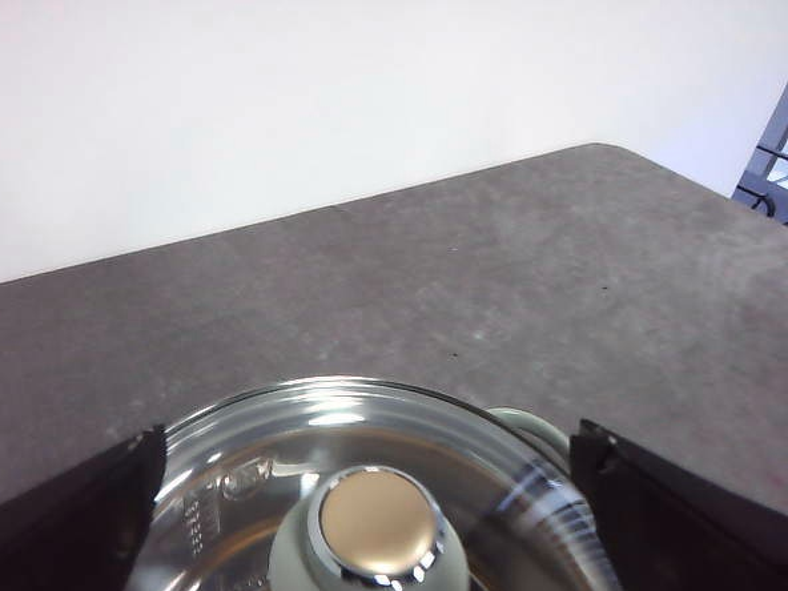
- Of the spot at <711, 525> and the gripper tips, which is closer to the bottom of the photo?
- the spot at <711, 525>
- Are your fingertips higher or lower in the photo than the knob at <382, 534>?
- higher
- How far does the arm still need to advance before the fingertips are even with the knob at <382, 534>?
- 0.045m
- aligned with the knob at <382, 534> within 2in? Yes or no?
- no
